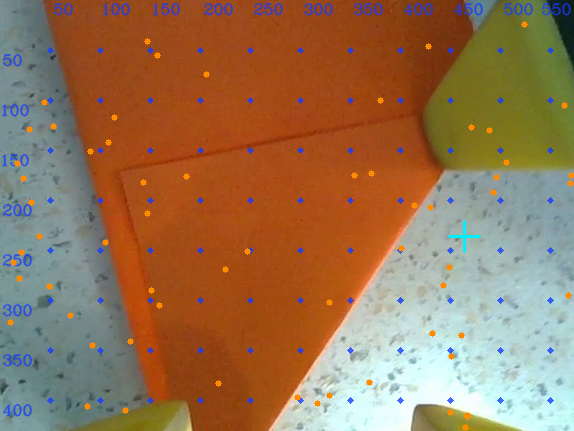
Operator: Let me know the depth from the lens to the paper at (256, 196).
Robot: 12.6 centimetres
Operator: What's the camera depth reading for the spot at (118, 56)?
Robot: 13.2 centimetres
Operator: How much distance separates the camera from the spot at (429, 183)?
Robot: 12.4 centimetres
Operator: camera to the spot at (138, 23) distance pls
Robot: 13.3 centimetres
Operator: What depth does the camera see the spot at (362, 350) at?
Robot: 14.9 centimetres
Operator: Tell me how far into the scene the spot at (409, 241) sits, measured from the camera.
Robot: 16.0 centimetres
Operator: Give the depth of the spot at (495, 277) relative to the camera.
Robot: 16.5 centimetres
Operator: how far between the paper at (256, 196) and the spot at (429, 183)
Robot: 4.3 centimetres
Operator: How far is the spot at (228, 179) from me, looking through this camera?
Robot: 12.6 centimetres
